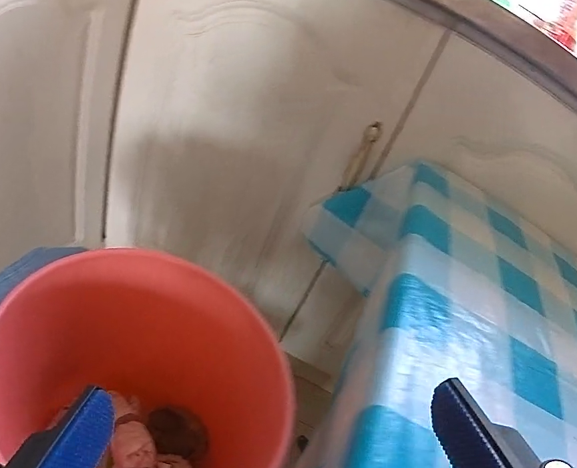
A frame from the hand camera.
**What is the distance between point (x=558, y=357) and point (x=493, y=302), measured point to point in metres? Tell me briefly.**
Straight line: 0.077 meters.

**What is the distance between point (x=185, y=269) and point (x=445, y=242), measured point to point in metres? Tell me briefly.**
Straight line: 0.214 meters.

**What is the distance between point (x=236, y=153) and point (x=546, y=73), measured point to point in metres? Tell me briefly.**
Straight line: 0.434 meters.

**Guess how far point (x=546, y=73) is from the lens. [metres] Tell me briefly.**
Estimated at 0.376 meters.

